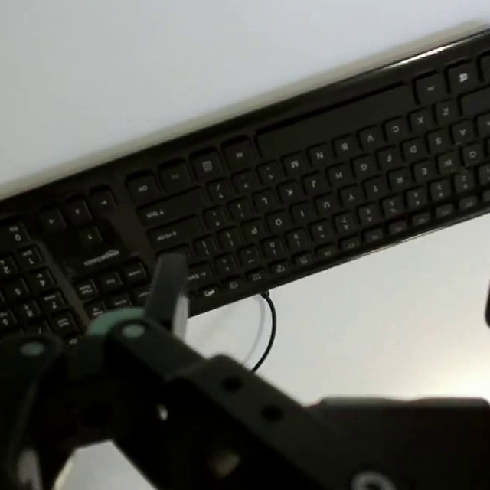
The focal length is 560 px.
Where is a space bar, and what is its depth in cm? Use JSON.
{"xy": [304, 132], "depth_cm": 39.4}
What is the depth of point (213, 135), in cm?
38.9
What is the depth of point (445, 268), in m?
0.473
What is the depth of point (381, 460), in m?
0.073
